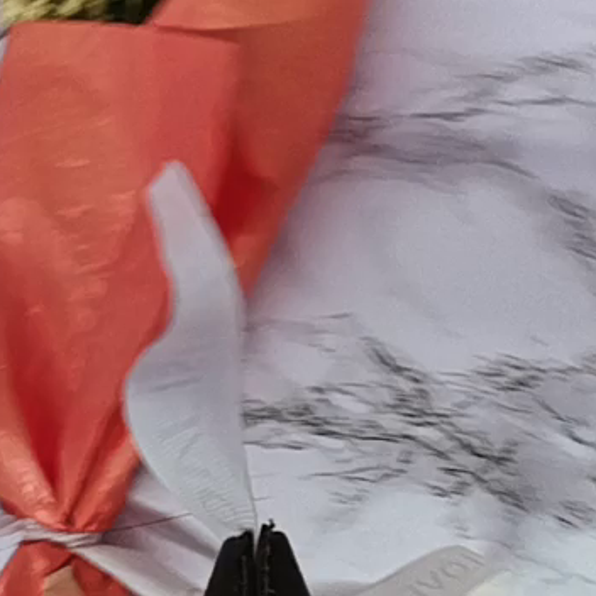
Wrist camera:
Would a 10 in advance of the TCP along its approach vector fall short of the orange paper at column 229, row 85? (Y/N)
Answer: N
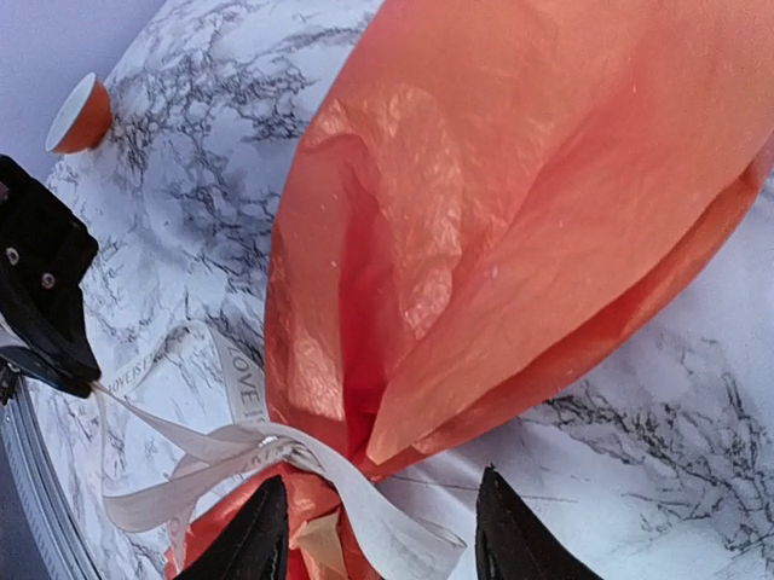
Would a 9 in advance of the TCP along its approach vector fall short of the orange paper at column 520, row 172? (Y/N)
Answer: N
